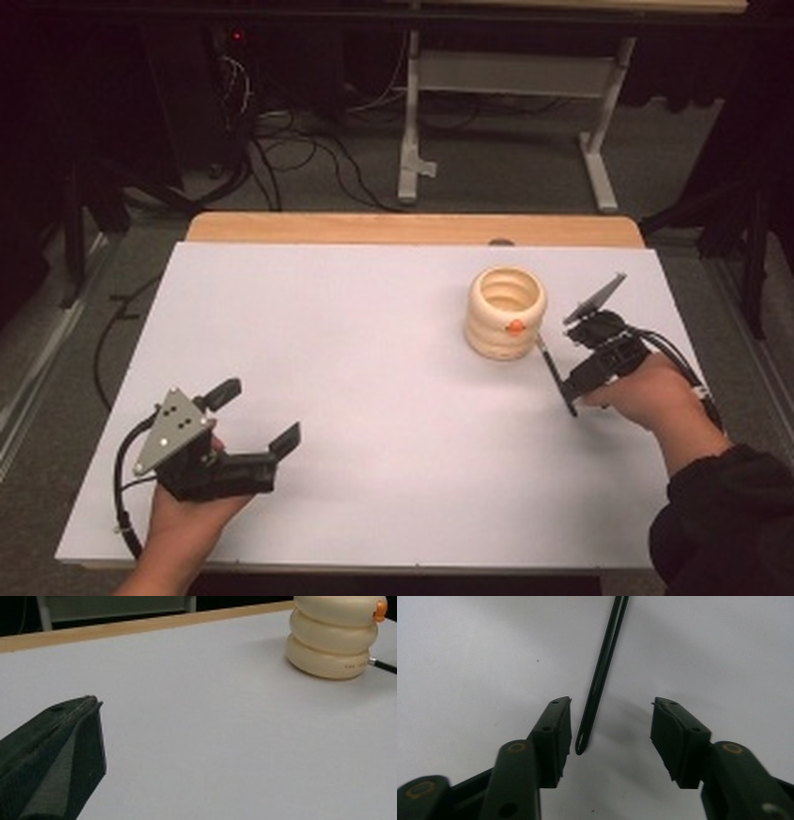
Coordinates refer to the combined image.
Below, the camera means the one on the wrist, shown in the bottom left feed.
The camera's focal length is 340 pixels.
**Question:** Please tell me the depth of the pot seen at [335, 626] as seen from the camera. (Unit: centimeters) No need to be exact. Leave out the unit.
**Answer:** 34

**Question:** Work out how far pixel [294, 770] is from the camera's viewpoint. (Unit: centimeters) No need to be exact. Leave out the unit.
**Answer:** 26

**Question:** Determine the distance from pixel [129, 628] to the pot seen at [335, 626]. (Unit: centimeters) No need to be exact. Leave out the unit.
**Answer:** 30

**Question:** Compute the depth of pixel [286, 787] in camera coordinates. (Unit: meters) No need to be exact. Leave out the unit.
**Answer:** 0.24

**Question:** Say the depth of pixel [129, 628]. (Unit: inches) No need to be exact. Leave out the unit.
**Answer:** 20

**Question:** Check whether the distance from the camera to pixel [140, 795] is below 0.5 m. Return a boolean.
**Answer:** True

